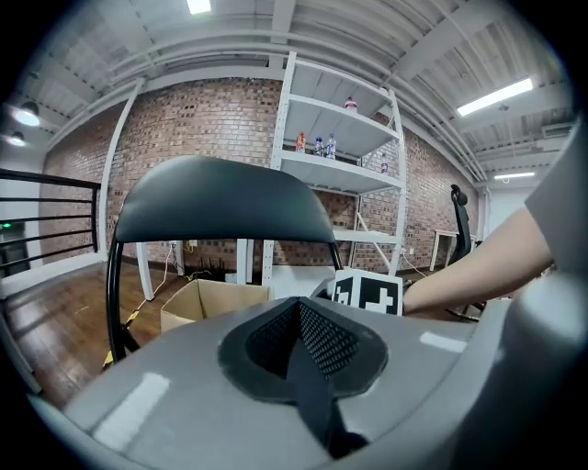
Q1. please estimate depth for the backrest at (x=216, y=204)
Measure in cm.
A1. About 22.8 cm

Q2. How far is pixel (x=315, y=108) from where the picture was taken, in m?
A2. About 0.746 m

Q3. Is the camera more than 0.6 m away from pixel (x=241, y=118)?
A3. Yes

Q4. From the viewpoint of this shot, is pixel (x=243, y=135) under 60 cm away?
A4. No

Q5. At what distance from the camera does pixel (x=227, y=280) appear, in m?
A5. About 1.202 m

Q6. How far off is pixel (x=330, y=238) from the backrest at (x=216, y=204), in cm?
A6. About 26.1 cm

